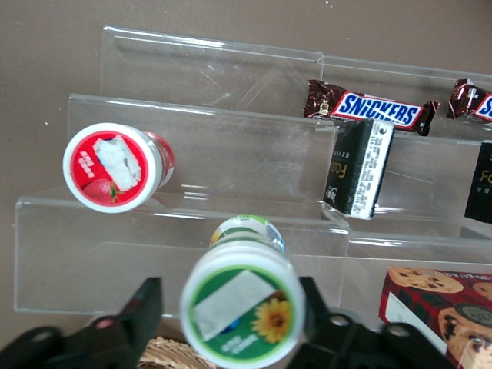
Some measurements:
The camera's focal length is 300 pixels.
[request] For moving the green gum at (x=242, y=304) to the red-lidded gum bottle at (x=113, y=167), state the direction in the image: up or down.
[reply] up
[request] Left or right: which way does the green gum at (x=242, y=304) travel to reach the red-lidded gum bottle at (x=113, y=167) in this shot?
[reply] left
